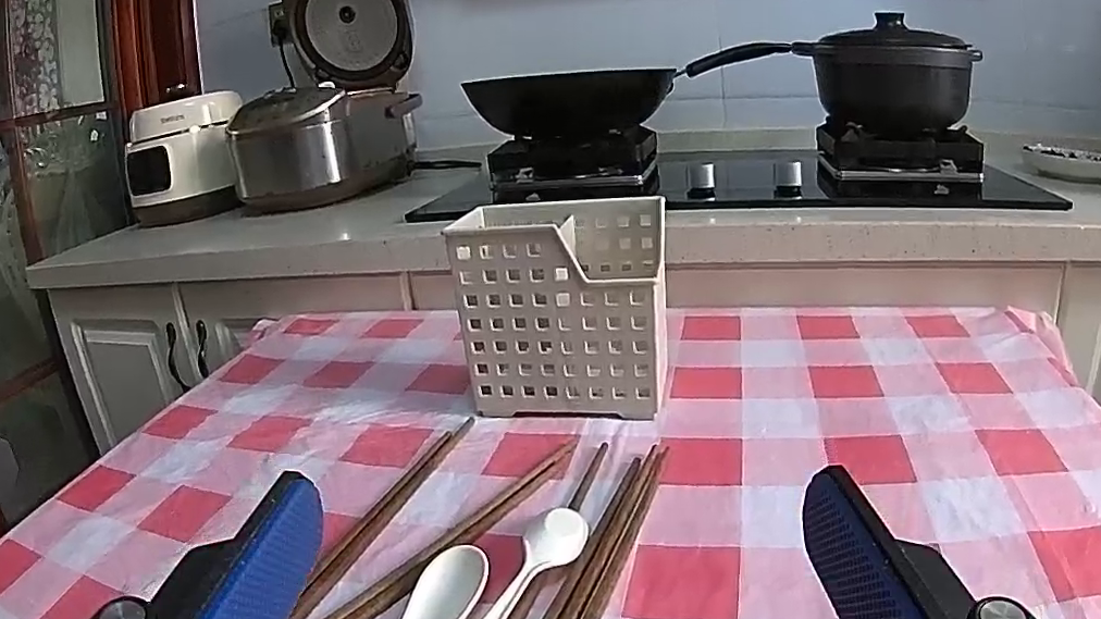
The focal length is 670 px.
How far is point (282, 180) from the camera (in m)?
0.961
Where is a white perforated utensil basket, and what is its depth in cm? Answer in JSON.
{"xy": [561, 286], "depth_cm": 45.5}
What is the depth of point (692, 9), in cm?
110.6
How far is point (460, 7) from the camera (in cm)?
119.3
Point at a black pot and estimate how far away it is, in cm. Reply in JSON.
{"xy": [888, 81], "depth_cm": 73.8}
